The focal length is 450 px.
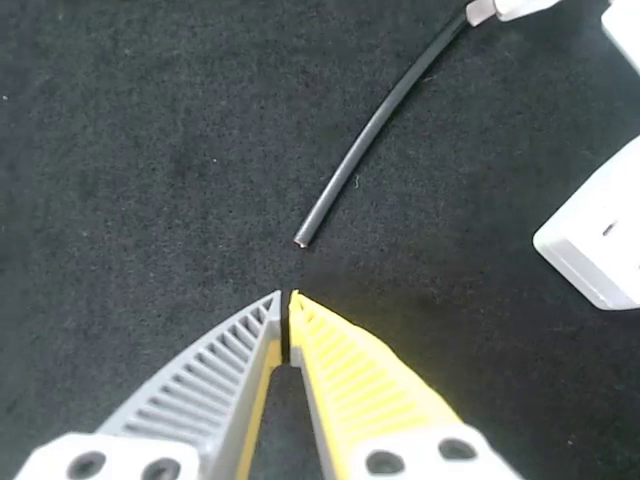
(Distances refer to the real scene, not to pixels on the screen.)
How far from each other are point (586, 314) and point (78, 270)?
153 mm

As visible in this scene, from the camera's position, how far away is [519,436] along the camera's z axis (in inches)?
5.08

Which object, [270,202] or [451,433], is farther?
[270,202]

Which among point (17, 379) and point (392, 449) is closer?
point (392, 449)

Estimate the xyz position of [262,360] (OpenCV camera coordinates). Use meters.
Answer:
(-0.011, 0.029, 0.105)

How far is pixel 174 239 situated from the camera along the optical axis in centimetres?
14.2

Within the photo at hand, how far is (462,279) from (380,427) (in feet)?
0.222

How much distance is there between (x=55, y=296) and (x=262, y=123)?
3.32 inches

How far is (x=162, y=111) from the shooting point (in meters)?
0.148

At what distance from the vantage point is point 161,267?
0.464ft

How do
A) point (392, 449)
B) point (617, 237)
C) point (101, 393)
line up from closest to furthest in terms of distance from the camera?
point (392, 449) → point (617, 237) → point (101, 393)

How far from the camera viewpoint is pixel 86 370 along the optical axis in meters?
0.139

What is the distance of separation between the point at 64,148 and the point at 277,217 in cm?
7.4

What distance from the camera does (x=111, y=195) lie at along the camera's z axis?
0.146 m

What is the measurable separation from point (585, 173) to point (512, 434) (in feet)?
0.262

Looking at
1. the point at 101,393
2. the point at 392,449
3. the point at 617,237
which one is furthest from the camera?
the point at 101,393

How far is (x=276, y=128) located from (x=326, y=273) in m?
0.049

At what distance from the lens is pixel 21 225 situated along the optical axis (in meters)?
0.146

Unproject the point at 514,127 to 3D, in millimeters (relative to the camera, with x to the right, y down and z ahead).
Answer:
(63, -33, 141)

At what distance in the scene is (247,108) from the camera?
0.481ft

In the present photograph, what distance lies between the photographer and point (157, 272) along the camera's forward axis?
0.464ft

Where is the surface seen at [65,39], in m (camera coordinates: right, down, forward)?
(-0.082, -0.066, 0.153)

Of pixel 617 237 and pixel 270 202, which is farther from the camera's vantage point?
pixel 270 202
